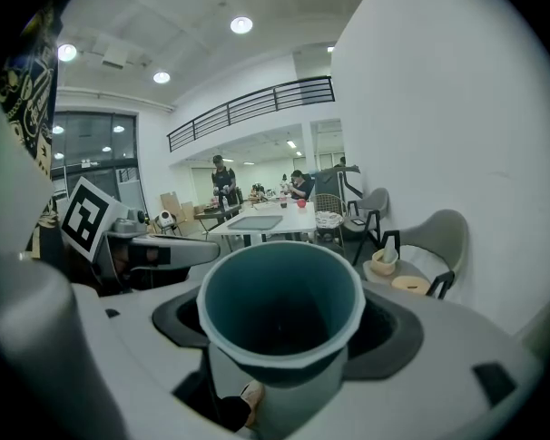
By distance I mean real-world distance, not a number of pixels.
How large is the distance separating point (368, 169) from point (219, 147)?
14.337 feet

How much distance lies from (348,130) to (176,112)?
6365mm

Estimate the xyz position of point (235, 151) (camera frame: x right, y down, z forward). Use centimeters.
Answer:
(-168.3, -286.4, 531.7)

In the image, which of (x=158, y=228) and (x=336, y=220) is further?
(x=158, y=228)

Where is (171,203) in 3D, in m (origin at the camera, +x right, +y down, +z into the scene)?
(-4.134, -0.624, 4.774)

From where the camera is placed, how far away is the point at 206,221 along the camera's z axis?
4.138 metres

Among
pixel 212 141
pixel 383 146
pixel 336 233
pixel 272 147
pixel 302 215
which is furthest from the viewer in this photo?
pixel 272 147

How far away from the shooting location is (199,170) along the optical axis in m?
6.151

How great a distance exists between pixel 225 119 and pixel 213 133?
0.588 m

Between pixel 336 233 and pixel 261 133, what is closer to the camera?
pixel 336 233

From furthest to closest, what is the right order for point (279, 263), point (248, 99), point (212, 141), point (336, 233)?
point (212, 141) > point (248, 99) > point (336, 233) > point (279, 263)

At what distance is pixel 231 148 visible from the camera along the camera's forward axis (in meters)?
4.724

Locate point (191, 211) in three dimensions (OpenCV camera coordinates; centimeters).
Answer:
(-380.6, -34.8, 569.2)

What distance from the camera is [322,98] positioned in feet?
8.613

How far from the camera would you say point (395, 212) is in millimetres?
1063

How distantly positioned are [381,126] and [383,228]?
1125mm

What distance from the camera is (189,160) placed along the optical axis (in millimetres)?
5123

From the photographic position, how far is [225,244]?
252.0 centimetres

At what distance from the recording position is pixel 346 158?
276.4cm

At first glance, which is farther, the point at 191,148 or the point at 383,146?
the point at 191,148

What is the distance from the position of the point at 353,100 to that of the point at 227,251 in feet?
10.580

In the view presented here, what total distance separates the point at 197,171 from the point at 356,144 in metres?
6.742

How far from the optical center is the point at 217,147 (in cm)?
404.3
